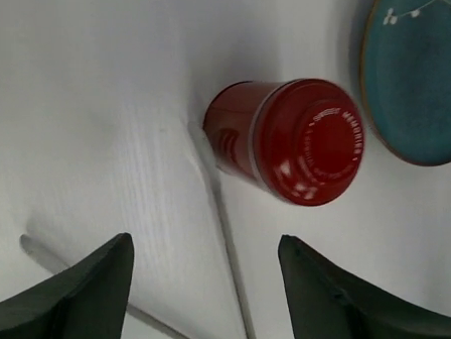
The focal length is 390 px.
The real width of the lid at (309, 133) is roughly 7.1 cm.
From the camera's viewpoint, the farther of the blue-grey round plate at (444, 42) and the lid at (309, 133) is the blue-grey round plate.
